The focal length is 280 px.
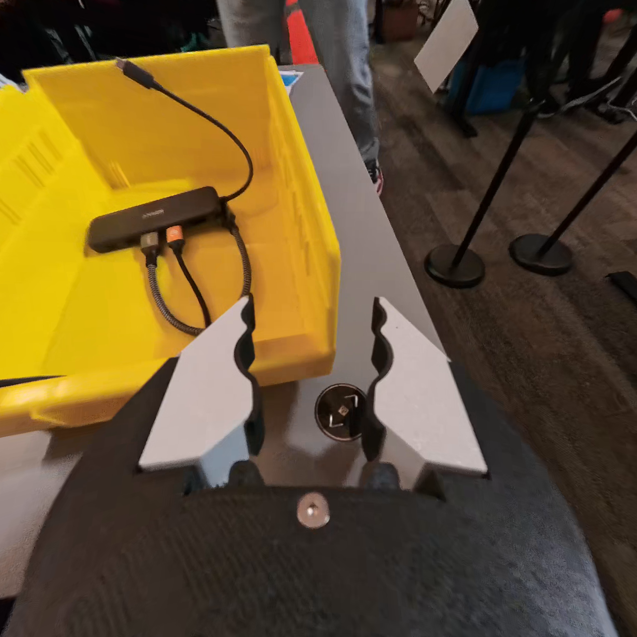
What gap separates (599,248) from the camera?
1252 millimetres

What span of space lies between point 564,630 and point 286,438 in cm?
13.6

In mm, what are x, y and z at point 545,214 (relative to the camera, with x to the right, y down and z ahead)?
(1137, -519, 1397)

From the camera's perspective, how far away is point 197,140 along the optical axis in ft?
0.960

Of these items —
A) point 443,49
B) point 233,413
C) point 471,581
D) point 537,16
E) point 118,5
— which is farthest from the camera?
point 443,49

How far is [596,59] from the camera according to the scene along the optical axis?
8.135 feet

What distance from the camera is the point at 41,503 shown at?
14.4cm

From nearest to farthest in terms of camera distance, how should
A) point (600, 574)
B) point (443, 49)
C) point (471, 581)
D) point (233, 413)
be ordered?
point (471, 581) → point (233, 413) → point (600, 574) → point (443, 49)

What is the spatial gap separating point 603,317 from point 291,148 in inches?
55.19

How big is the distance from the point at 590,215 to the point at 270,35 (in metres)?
1.631

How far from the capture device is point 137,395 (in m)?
0.076

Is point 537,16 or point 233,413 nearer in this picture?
point 233,413

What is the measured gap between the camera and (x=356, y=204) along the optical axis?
287 millimetres

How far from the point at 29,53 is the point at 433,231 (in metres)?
2.316

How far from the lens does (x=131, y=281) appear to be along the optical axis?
0.230m

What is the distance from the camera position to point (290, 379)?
14.8cm

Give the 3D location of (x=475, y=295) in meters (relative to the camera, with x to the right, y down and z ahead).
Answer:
(0.632, -0.092, 1.122)

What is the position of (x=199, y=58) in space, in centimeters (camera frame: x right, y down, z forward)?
(-10.7, -23.2, 24.7)

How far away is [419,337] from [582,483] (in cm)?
104.0

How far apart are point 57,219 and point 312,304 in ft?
0.786

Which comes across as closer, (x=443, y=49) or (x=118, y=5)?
(x=118, y=5)

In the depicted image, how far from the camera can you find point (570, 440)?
81.4 centimetres
